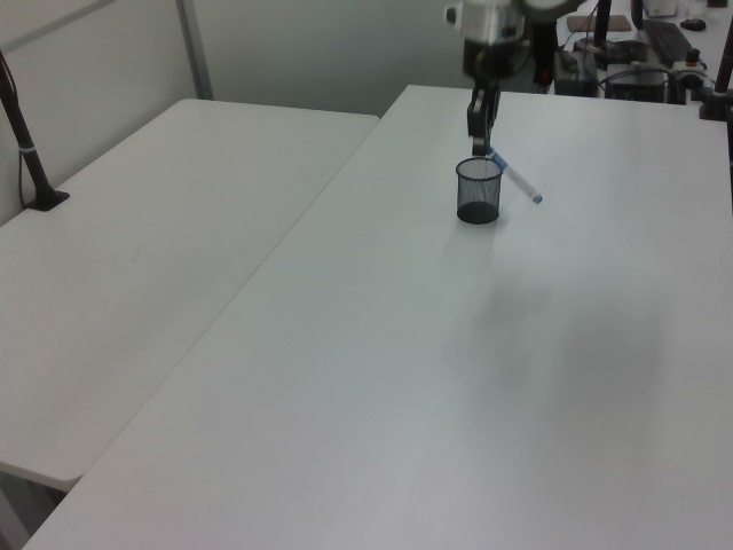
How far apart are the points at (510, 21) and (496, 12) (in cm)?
2.4
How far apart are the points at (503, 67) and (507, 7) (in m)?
0.084
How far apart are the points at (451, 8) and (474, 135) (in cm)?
18.7
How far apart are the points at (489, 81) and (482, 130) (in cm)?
7.0
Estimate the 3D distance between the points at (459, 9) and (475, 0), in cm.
4.7
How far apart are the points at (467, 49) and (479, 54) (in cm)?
2.2
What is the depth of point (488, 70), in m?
0.990
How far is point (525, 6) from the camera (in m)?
0.842
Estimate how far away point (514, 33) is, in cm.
95.1
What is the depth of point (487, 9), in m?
0.939
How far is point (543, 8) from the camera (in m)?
0.832
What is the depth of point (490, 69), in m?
0.988
